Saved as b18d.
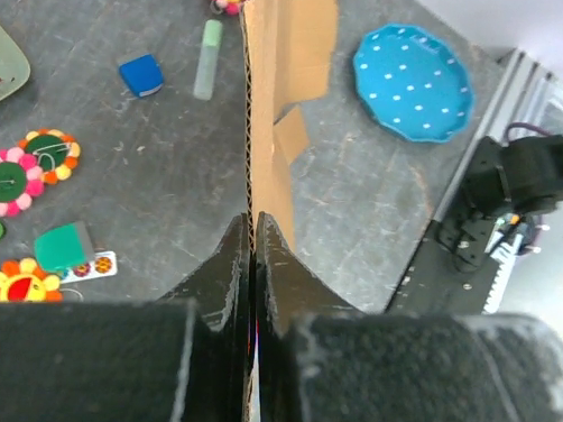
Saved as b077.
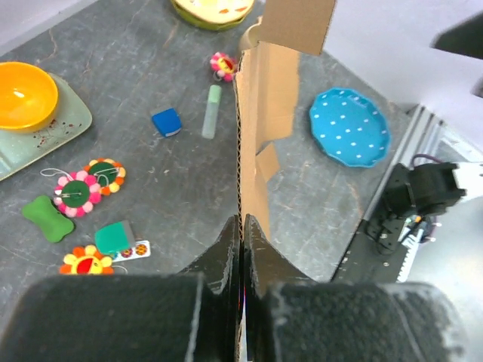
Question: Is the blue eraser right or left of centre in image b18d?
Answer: left

